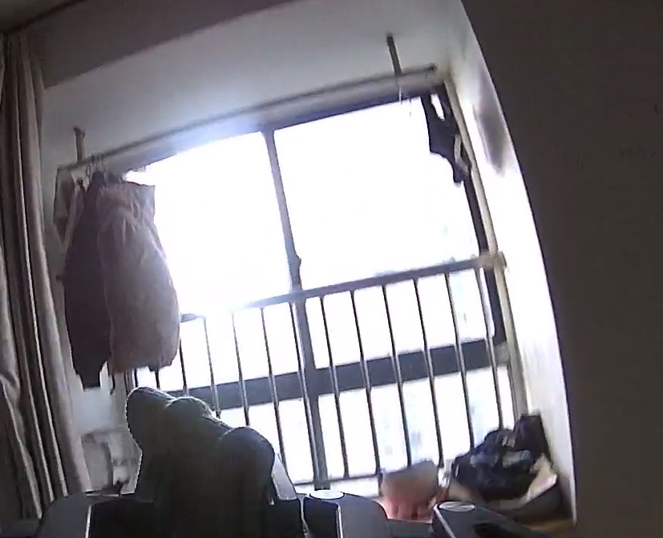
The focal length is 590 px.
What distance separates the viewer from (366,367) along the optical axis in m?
2.369

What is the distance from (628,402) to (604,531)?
355mm

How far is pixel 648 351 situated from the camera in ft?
4.911

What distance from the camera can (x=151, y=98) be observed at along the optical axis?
2.297 meters

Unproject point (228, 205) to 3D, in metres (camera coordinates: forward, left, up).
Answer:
(2.536, 0.432, 0.274)

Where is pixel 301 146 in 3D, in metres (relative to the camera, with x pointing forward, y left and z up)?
(2.612, 0.120, 0.541)

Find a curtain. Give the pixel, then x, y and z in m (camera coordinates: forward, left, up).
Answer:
[2, 273], at (1.717, 1.041, 0.002)

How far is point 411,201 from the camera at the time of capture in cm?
252.0

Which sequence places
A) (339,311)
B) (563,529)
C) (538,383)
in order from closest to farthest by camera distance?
(563,529)
(538,383)
(339,311)

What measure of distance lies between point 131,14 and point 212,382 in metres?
1.512

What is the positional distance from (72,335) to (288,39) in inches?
53.17

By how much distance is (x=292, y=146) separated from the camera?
102.94 inches

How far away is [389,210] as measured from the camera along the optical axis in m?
2.523

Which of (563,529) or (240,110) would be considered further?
(240,110)

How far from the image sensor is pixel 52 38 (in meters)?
2.085

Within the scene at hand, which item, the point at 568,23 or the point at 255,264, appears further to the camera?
the point at 255,264

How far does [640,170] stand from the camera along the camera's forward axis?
159.9cm

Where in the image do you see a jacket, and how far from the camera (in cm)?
(115, 289), 206.9 cm

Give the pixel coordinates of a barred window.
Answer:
(347, 337)

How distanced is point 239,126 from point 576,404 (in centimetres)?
178.9
